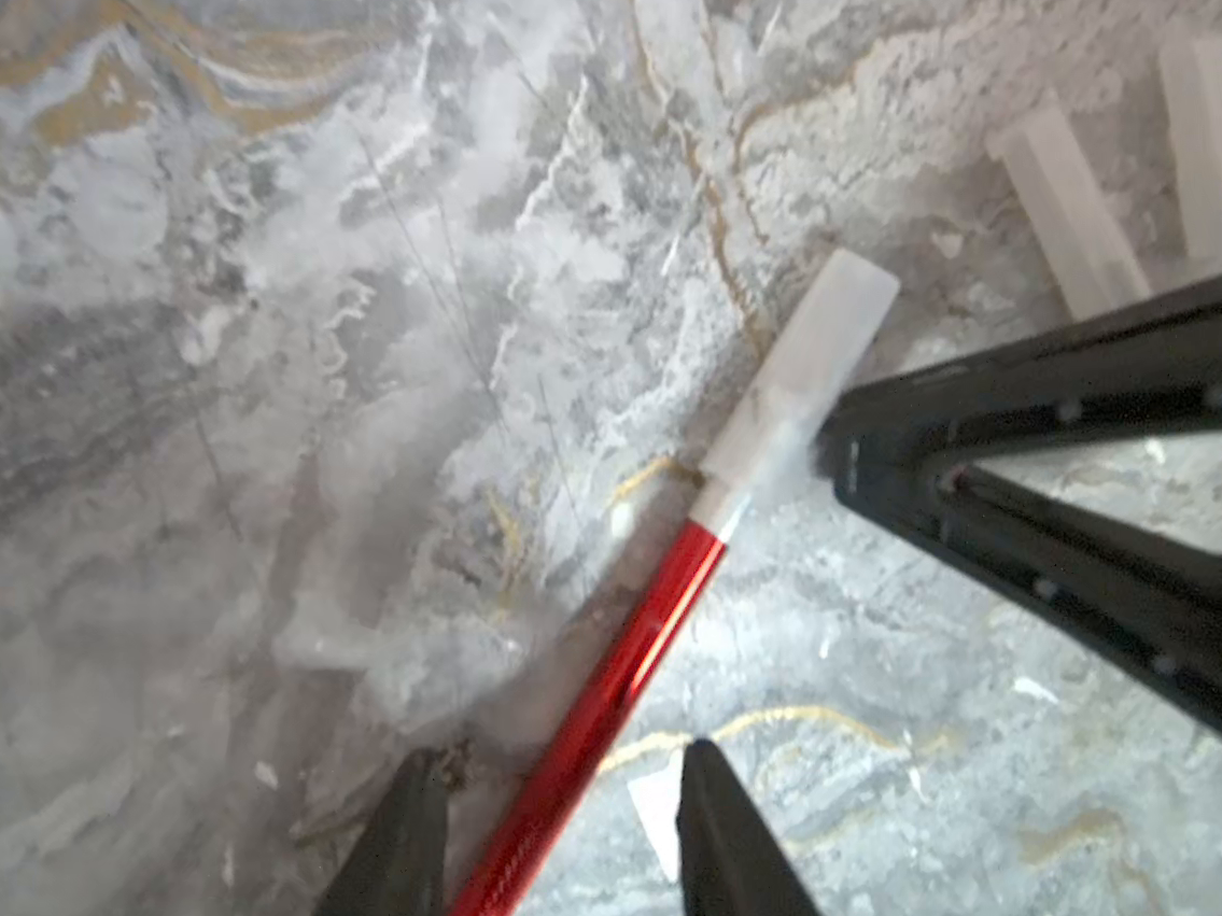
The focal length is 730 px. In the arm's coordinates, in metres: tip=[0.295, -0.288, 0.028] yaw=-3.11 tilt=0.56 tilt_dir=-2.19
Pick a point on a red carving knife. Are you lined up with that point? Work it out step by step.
Red carving knife: at (599, 687)
Going straight down, the gripper lands at: (532, 723)
Offset right in the picture: about 0.010 m
Offset up in the picture: about 0.004 m
Picture right, in the arm's axes = (cos(yaw), sin(yaw)) = (cos(-3.11), sin(-3.11)) = (-1.000, -0.032)
Picture up, in the arm's axes = (-sin(yaw), cos(yaw)) = (0.032, -1.000)
Move = offset right * picture right + offset up * picture up = 0.010 * (-1.000, -0.032) + 0.004 * (0.032, -1.000) = (-0.010, -0.004) m
New position = tip + move = (0.295, -0.288) + (-0.010, -0.004) = (0.285, -0.292) m
Length of the move = sqrt((-0.010)^2 + (-0.004)^2) = 0.011 m
Lined up (within 0.02 m)? 0.011 < 0.02, so yes
